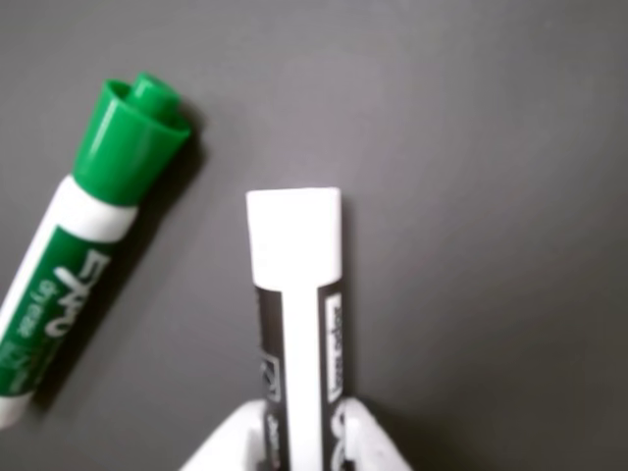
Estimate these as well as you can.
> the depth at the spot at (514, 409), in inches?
2.9 in
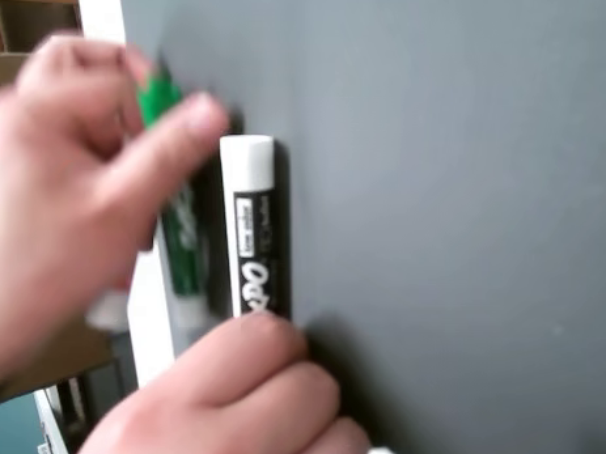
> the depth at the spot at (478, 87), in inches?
3.8 in
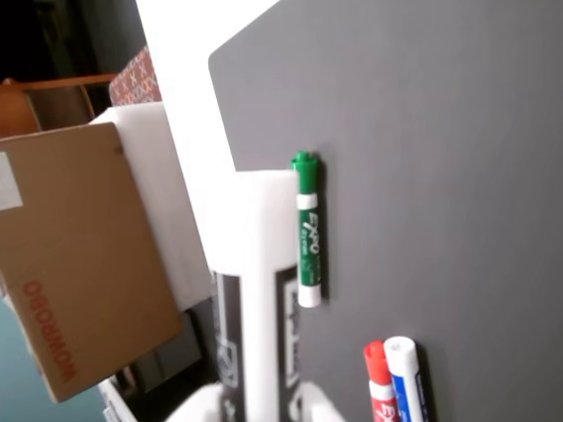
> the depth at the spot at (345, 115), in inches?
8.4 in
